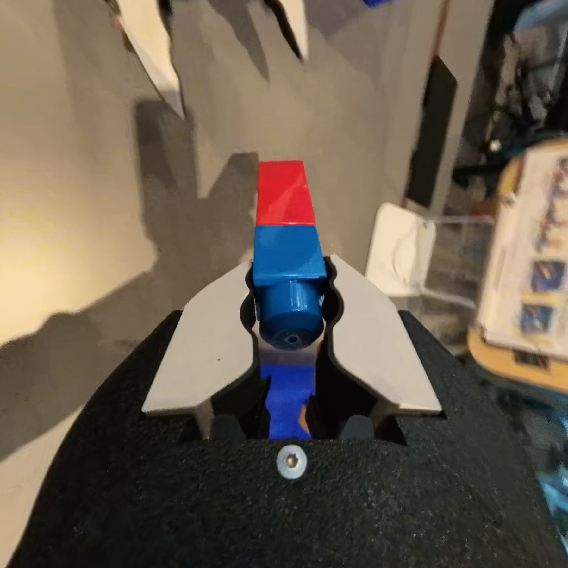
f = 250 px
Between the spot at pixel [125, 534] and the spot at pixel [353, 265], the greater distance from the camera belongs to the spot at pixel [353, 265].
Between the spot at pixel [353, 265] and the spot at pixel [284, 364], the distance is 20.3 cm.
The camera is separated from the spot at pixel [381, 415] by 6.0 cm.
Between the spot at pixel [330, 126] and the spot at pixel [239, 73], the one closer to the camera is the spot at pixel [239, 73].
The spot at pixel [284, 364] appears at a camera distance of 39.1 cm.
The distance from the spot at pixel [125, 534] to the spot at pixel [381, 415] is 5.3 cm.
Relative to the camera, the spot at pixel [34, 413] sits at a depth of 22.9 cm.
